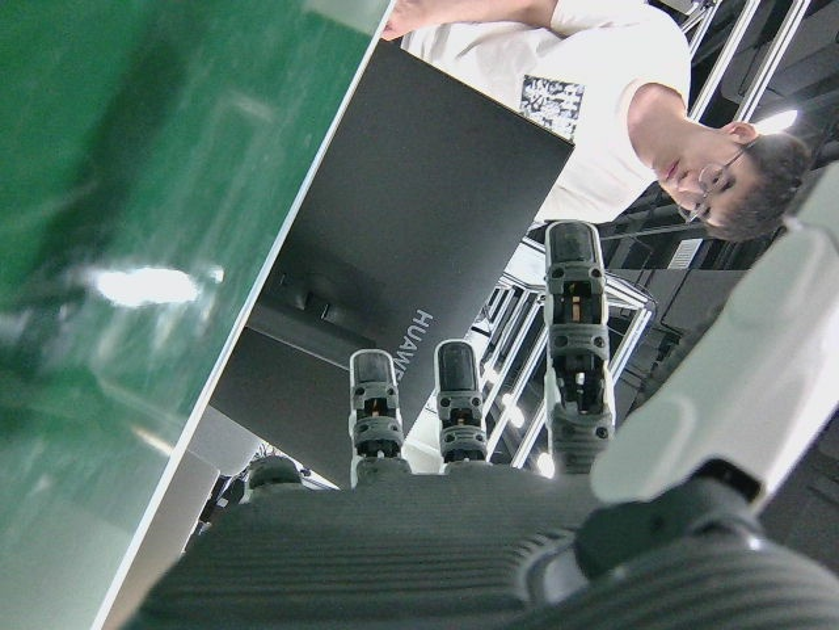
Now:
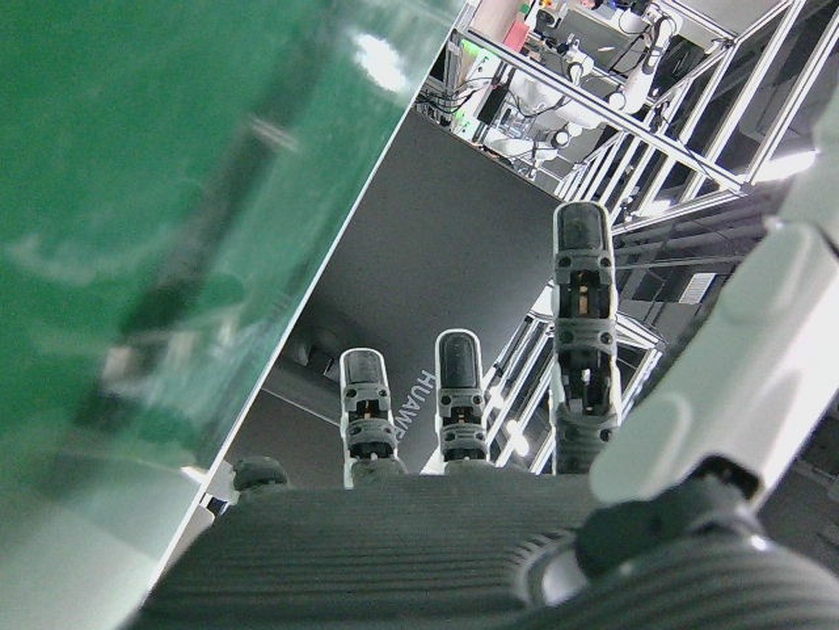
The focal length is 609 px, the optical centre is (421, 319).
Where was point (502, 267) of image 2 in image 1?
[493, 200]
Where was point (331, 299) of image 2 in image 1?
[325, 245]
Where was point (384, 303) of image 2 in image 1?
[378, 245]
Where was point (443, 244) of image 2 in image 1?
[434, 182]
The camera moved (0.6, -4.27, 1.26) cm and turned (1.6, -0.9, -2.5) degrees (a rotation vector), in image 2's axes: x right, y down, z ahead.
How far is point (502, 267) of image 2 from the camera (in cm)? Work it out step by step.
Match in image 1: (493, 200)
Lens distortion: small
With the camera's turn undone = (493, 200) rotated by (-1.6, 0.9, 2.5) degrees = (507, 221)
Disparity in y = 221 - 267 = -46 px
Pixels from centre = 221 - 319 = -98 px
Depth = (focal length · move down - pixels from centre · move ahead) / disparity = (609 · (-4.27) - (-98) · 1.26) / (-46) = (-2600.43 - (-123.48)) / (-46) = -2476.95 / (-46) = 53.8 cm
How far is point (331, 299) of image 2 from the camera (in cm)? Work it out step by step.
Match in image 1: (325, 245)
Lens distortion: small
With the camera's turn undone = (325, 245) rotated by (-1.6, 0.9, 2.5) degrees = (338, 258)
Disparity in y = 258 - 299 = -41 px
Pixels from centre = 258 - 319 = -61 px
Depth = (focal length · move down - pixels from centre · move ahead) / disparity = (609 · (-4.27) - (-61) · 1.26) / (-41) = (-2600.43 - (-76.86)) / (-41) = -2523.57 / (-41) = 61.6 cm
